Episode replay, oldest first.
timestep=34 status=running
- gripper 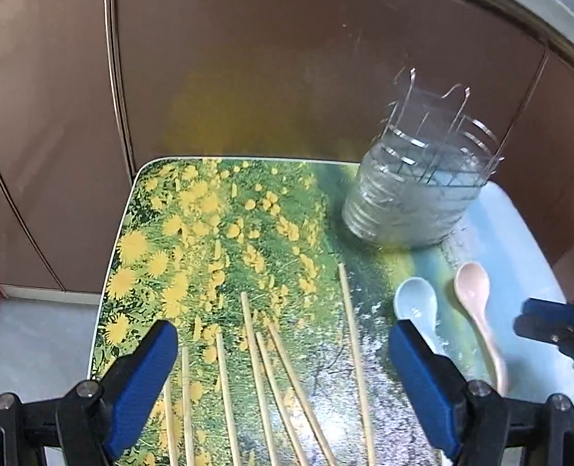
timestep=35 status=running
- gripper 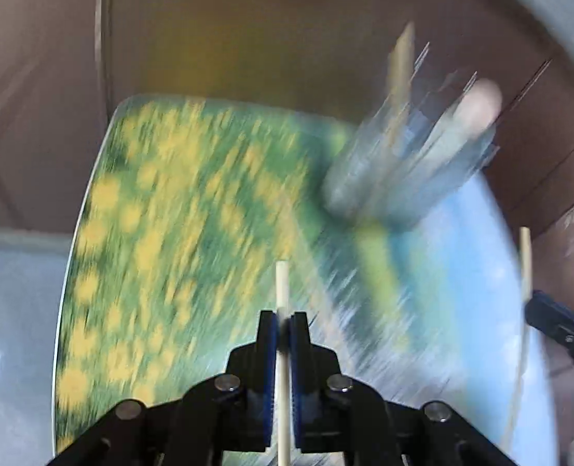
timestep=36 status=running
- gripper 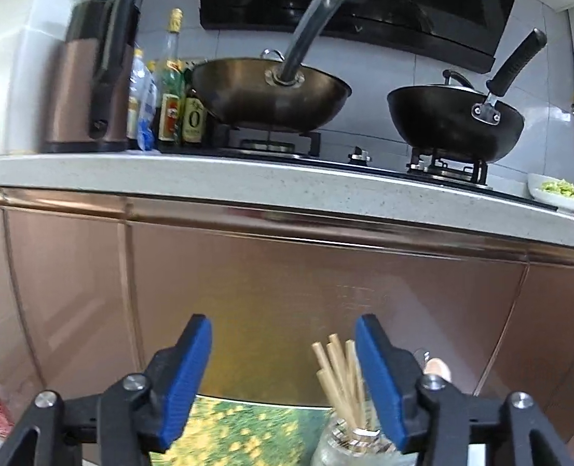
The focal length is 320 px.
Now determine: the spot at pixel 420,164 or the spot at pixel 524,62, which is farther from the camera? The spot at pixel 420,164
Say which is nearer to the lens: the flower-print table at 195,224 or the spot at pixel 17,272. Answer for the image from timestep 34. The flower-print table at 195,224
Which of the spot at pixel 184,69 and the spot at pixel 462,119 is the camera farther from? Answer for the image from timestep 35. The spot at pixel 184,69
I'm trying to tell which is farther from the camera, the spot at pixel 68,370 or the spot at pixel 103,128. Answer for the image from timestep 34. The spot at pixel 68,370
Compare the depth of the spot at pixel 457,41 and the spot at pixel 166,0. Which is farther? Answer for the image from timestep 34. The spot at pixel 457,41
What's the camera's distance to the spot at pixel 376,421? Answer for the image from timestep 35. 2.5 in
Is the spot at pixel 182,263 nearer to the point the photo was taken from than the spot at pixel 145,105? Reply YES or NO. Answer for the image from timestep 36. YES
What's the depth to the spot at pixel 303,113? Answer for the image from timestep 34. 14.8 in
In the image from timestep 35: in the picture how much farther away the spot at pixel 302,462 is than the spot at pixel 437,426 5.6 in
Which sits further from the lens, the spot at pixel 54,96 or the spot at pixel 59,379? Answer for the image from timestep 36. The spot at pixel 59,379
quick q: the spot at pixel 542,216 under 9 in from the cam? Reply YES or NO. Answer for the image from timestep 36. NO
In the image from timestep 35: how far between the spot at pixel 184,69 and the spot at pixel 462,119 12.2 in
